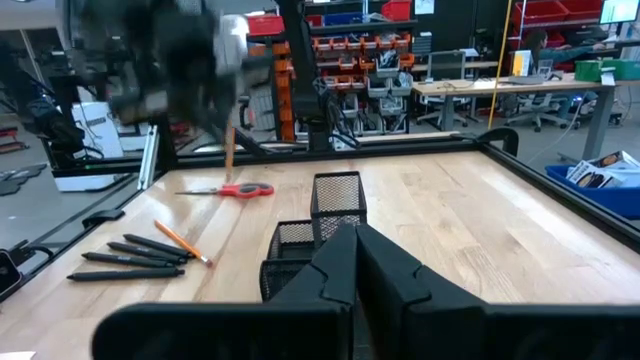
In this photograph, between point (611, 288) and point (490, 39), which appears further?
point (490, 39)

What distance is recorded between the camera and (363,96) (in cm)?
227.8

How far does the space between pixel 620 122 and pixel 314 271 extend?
16.381ft

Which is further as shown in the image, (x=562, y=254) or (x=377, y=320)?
(x=562, y=254)

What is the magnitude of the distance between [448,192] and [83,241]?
580mm

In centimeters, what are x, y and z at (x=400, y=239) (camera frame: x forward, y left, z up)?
(43.0, -10.5, -7.8)

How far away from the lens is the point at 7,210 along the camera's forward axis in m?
2.59

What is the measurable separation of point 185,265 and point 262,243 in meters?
0.10

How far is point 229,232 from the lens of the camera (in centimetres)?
47.7

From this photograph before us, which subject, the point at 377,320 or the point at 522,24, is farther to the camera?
the point at 522,24

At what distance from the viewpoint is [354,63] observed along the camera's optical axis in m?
2.19

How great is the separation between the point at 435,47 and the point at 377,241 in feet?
12.96

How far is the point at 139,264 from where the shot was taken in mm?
409

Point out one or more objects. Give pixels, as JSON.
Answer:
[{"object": "mesh tray", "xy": [319, 232]}]

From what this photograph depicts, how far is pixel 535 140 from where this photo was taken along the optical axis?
3284mm

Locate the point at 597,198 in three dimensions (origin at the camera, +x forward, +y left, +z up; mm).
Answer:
(1894, -1629, -103)

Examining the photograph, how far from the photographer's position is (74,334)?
0.31 meters

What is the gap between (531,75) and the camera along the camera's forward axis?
7.923ft
